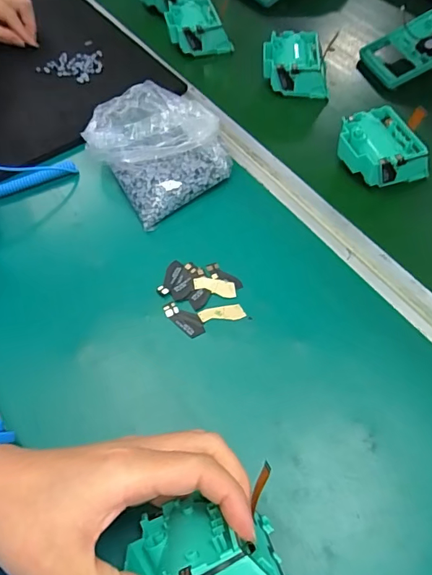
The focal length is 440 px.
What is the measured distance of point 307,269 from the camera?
38.6cm

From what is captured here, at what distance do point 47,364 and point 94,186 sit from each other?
201 millimetres

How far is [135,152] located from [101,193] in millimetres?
60

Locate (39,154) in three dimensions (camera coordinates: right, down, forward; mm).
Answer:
(-191, -144, 474)

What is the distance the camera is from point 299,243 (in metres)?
0.404

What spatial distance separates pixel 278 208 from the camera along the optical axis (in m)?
0.428

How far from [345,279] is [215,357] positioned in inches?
5.19

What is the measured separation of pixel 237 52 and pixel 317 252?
1.165 ft

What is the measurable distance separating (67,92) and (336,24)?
411 millimetres

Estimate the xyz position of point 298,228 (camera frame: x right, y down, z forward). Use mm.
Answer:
(78, -56, 414)

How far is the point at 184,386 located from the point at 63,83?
42.6 cm

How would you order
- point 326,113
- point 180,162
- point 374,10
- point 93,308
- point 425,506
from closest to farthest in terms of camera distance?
point 425,506, point 93,308, point 180,162, point 326,113, point 374,10

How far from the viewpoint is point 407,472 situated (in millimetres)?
294

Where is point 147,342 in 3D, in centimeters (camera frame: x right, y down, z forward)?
(-5.5, 4.4, 35.3)

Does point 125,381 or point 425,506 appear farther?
point 125,381

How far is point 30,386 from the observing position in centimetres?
33.5

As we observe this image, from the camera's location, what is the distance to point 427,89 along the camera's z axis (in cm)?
54.0

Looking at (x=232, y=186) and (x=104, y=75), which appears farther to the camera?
(x=104, y=75)

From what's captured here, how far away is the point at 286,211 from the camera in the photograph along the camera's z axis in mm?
425

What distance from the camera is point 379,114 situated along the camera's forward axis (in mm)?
449

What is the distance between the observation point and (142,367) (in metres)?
0.344

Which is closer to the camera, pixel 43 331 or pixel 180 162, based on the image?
pixel 43 331

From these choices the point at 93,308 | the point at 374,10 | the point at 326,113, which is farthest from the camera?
the point at 374,10
